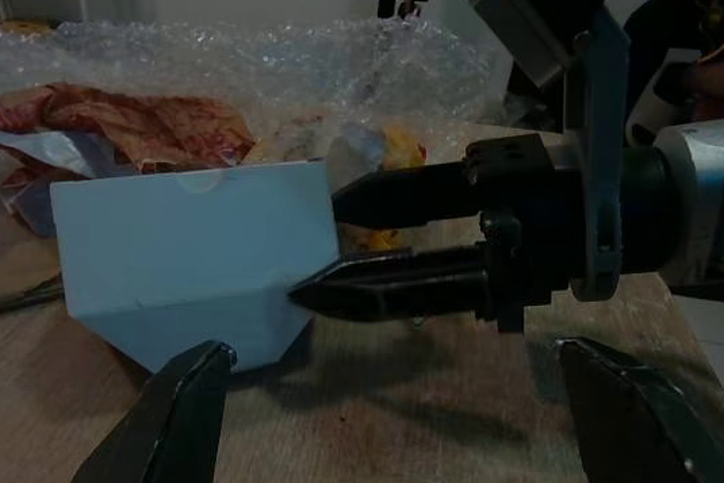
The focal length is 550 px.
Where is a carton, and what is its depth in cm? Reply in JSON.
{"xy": [188, 253], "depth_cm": 19.7}
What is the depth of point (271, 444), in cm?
19.7
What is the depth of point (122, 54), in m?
0.30
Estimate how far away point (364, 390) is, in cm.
22.2
